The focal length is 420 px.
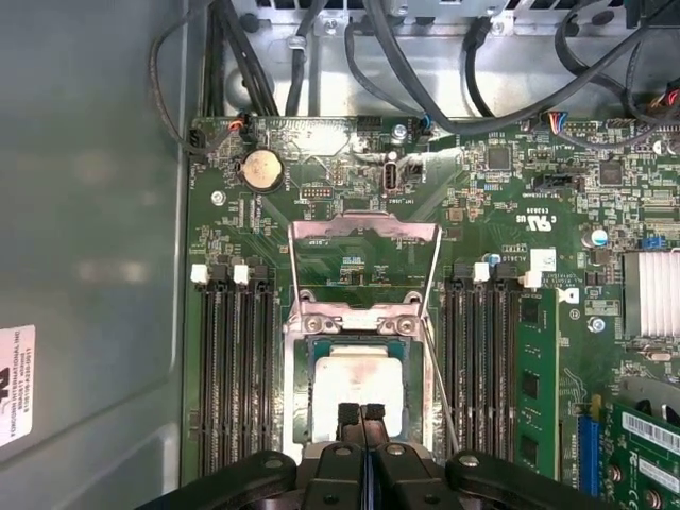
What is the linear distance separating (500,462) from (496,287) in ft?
0.383

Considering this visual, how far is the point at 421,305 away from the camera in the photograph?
21.2 centimetres

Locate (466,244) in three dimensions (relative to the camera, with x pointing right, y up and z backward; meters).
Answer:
(0.067, 0.008, -0.217)

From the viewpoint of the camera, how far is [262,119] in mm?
224

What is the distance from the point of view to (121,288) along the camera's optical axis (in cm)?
16.3

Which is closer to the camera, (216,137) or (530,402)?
(530,402)

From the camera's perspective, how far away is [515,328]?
208 mm

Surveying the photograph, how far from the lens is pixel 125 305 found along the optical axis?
166mm

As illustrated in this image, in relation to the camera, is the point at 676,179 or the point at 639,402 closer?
the point at 639,402

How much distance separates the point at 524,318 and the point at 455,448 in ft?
0.239

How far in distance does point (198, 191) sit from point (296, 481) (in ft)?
0.531

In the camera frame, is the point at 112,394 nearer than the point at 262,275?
Yes

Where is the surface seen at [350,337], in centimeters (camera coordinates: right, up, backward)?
(0.6, -3.9, -21.2)

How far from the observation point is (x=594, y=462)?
0.662ft

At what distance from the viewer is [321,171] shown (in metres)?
0.221

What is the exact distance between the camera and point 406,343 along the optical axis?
0.211 meters

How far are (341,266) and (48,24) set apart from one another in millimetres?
148
